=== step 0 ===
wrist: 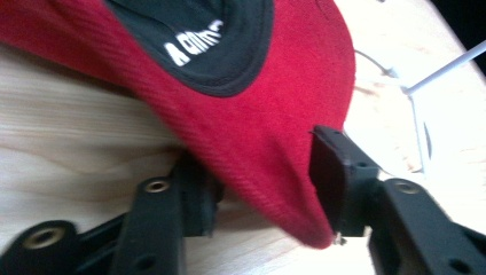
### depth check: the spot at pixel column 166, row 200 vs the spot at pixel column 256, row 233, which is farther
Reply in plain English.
The spot at pixel column 256, row 233 lies farther out.

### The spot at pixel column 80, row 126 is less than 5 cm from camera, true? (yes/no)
no

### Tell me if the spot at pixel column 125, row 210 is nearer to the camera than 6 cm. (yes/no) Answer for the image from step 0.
no

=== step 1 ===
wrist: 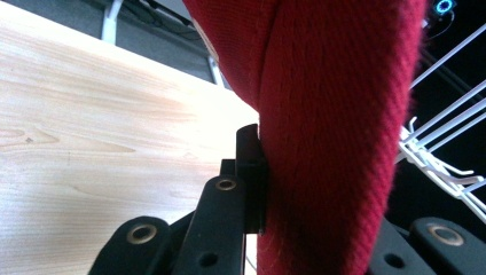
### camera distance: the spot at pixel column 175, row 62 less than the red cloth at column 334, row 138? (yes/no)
no

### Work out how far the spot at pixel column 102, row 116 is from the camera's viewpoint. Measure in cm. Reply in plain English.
That's 28.1 cm.

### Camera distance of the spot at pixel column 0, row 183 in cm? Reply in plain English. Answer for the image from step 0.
The depth is 8.1 cm.

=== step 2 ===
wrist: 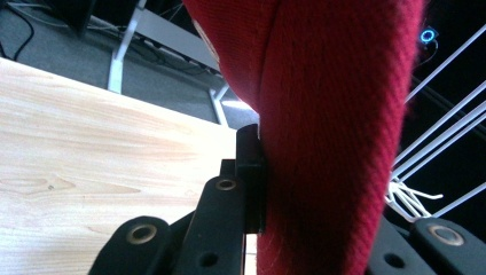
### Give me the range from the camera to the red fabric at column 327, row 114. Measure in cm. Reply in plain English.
5.2 cm, roughly.

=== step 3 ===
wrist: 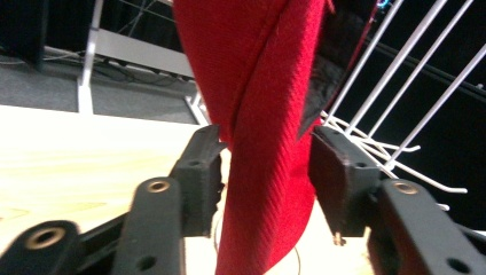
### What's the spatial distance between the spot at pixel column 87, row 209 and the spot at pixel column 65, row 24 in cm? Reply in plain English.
About 171.7 cm.

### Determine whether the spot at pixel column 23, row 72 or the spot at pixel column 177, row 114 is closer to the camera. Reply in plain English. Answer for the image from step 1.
The spot at pixel column 23, row 72 is closer.

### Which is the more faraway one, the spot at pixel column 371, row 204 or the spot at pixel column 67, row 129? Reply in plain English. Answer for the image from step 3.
The spot at pixel column 67, row 129, by depth.

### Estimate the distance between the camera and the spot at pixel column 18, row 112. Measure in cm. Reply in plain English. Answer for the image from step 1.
Estimated at 22.6 cm.

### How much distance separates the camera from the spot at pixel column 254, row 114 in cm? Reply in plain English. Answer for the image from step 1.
Estimated at 52.3 cm.

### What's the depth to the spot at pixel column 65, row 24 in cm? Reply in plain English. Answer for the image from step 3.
It's 151.5 cm away.

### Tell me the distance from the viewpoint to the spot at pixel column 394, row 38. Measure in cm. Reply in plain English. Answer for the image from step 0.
The depth is 33.4 cm.

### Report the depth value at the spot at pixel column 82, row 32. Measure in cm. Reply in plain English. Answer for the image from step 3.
About 157.2 cm.

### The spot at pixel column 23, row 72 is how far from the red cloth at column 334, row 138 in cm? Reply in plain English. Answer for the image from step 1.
Approximately 32.5 cm.

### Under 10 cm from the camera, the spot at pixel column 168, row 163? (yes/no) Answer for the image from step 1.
no

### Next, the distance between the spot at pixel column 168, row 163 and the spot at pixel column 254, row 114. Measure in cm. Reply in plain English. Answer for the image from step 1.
It's about 26.3 cm.

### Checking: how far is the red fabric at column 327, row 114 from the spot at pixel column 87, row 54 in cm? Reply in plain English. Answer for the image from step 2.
About 166.1 cm.

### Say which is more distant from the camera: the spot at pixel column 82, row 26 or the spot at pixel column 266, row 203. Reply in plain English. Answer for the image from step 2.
The spot at pixel column 82, row 26, I'd say.

